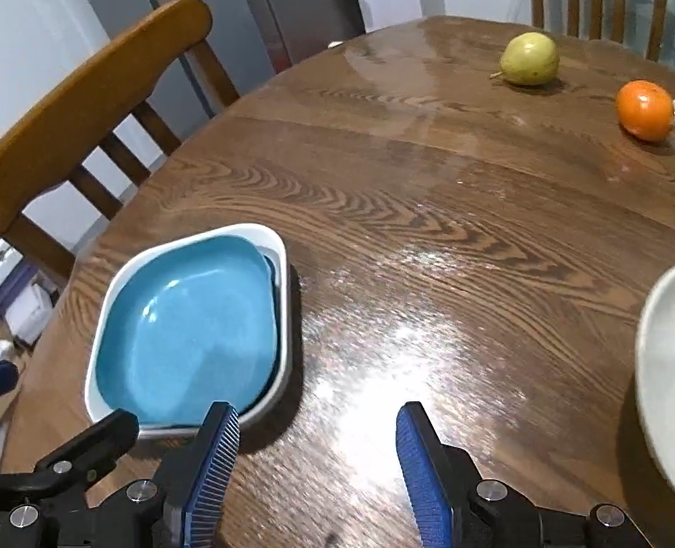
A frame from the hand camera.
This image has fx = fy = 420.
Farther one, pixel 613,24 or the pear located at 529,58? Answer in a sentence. Pixel 613,24 is further away.
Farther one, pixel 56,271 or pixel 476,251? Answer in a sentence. Pixel 56,271 is further away.
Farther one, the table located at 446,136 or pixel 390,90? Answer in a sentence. Pixel 390,90 is further away.
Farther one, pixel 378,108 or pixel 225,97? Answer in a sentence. Pixel 225,97 is further away.
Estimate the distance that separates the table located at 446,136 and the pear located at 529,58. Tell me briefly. Estimated: 130mm.
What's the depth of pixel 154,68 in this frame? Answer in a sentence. It's about 471mm away.
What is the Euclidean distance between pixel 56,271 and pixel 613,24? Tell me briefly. Estimated: 1289mm.
